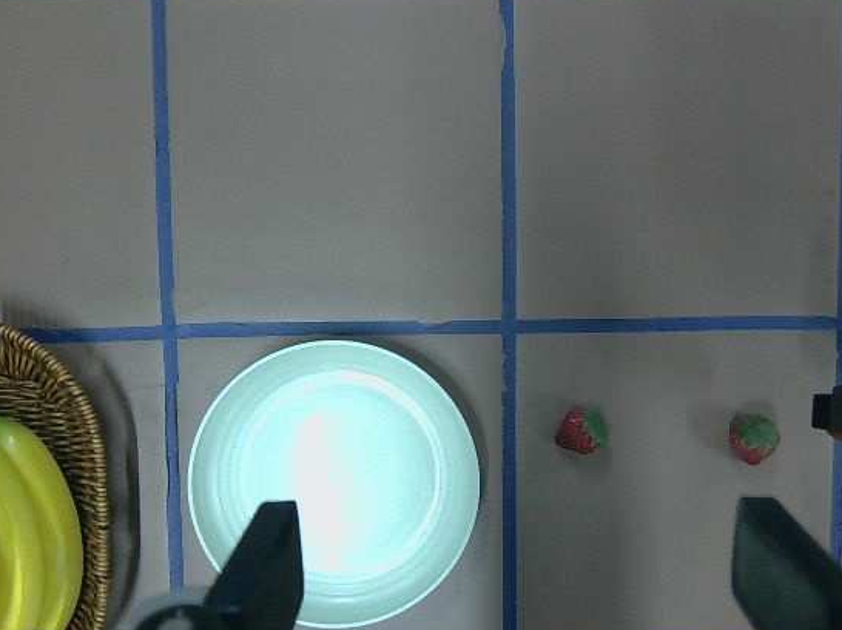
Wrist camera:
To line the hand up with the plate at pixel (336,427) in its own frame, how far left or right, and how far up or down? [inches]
left by 4.2in, then down by 3.5in

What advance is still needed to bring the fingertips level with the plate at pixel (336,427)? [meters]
0.331m

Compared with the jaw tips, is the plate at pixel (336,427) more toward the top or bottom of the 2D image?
top

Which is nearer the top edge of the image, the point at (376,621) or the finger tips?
the finger tips

